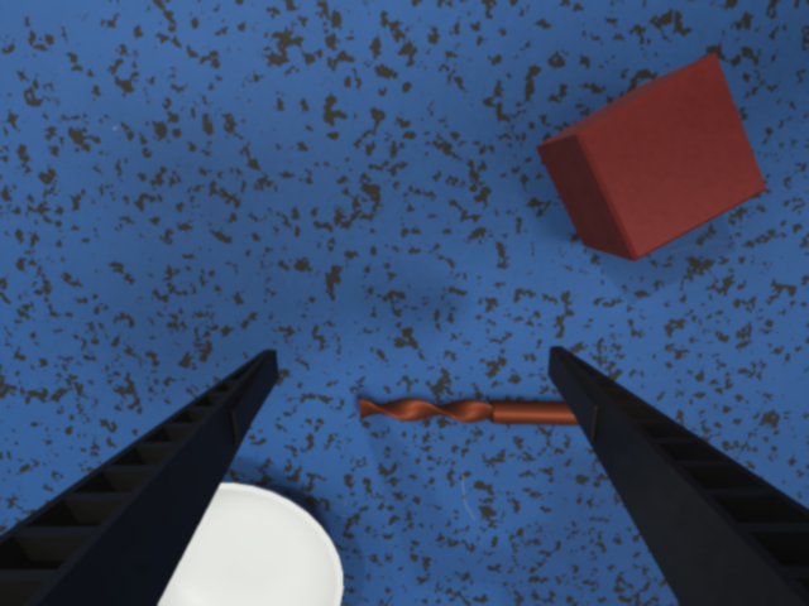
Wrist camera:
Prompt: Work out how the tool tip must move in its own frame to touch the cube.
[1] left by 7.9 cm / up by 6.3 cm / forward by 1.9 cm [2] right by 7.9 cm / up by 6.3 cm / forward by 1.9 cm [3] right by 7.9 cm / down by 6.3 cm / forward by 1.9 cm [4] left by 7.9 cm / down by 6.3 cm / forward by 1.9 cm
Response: 2

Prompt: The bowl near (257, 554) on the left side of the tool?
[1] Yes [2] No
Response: 1

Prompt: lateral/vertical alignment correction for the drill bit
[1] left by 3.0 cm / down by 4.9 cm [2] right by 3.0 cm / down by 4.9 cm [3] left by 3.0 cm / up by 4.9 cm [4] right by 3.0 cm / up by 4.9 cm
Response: 2

